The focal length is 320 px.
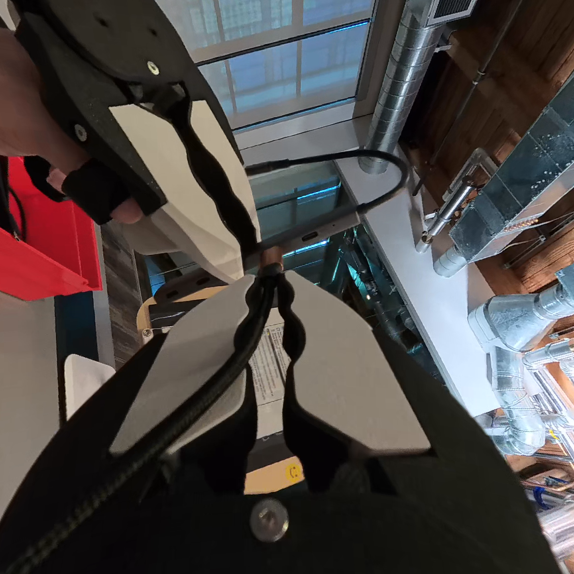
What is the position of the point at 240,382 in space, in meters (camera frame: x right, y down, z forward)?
(-0.012, 0.024, 0.079)

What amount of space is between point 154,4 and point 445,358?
3.068m

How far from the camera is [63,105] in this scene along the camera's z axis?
0.114 meters

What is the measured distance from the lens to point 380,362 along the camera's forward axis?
0.085 meters

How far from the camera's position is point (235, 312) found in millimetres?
103

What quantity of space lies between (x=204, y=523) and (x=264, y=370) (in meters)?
0.497

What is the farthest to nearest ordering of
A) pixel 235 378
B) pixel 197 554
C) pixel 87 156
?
pixel 87 156 → pixel 235 378 → pixel 197 554

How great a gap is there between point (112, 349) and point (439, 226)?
9.138 feet

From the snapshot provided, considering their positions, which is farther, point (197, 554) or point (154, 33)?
point (154, 33)

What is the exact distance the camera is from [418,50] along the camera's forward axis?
248.1cm

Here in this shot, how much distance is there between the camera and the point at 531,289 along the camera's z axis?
3004 mm

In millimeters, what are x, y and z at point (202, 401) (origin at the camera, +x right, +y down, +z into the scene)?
(-19, 26, 71)

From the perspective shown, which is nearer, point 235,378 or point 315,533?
point 315,533

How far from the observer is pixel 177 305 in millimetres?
541

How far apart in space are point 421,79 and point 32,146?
3.260 m

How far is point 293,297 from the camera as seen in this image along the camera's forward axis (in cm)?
11.2

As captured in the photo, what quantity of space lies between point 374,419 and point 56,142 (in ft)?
0.544

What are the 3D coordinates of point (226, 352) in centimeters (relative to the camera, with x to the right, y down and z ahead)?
(-1.7, 1.8, 8.7)

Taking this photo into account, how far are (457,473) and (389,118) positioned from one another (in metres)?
3.447

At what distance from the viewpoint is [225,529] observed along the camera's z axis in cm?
4.7

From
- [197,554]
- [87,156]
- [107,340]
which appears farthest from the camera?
[107,340]

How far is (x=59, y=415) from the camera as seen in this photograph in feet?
1.447
